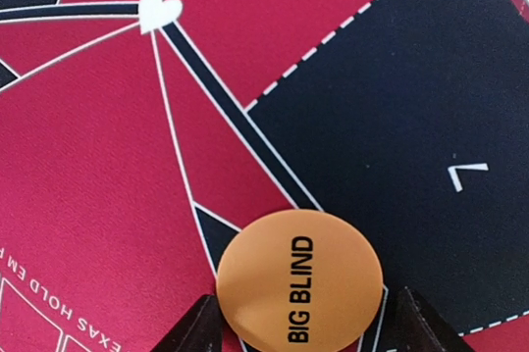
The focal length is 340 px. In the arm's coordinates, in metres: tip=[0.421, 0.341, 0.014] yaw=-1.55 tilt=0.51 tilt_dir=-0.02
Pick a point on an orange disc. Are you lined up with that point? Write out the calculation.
Orange disc: at (299, 283)
Where the gripper would land: (309, 310)
Offset right in the image: about -0.003 m
Offset up in the image: about 0.010 m
Image right, in the arm's axes = (cos(yaw), sin(yaw)) = (cos(-1.55), sin(-1.55)) = (0.021, -1.000)
Image up, in the arm's axes = (-sin(yaw), cos(yaw)) = (1.000, 0.021)
Move = offset right * image right + offset up * image up = -0.003 * (0.021, -1.000) + 0.010 * (1.000, 0.021) = (0.010, 0.003) m
New position = tip + move = (0.421, 0.341) + (0.010, 0.003) = (0.431, 0.344) m
Distance to move = sqrt(0.010^2 + 0.003^2) = 0.010 m
Lined up (within 0.02 m)? 0.010 < 0.02, so yes
